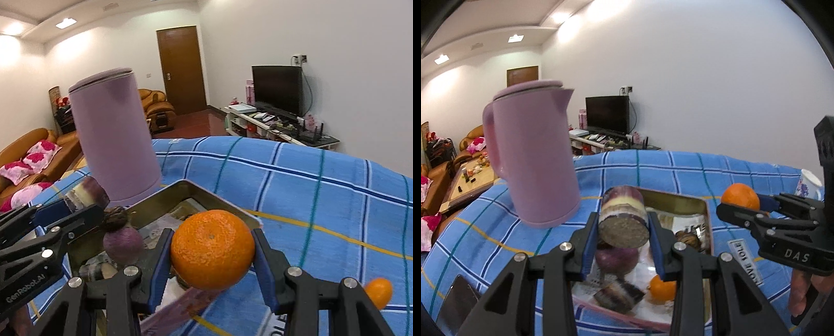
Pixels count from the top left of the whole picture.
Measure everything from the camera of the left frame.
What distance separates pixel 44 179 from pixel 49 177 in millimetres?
66

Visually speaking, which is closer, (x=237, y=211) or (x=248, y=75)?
(x=237, y=211)

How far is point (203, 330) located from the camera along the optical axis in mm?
134

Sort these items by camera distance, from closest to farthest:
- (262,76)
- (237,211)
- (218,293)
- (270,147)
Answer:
(218,293), (237,211), (270,147), (262,76)

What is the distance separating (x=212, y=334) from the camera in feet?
0.422

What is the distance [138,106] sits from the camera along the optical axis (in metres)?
0.304

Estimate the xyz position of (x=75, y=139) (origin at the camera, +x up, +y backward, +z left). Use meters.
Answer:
(0.492, -2.623, 2.098)

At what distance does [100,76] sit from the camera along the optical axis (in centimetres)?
23.5

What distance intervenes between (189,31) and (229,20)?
1617 millimetres

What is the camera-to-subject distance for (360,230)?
0.185 metres

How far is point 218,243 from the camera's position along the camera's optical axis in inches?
3.53

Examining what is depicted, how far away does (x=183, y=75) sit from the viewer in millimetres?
3936

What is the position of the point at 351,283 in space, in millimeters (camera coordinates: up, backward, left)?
(-46, -54, -61)

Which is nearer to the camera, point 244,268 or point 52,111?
point 244,268

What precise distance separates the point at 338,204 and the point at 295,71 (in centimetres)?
151.4

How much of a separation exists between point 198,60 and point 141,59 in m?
1.255

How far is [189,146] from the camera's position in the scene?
390mm
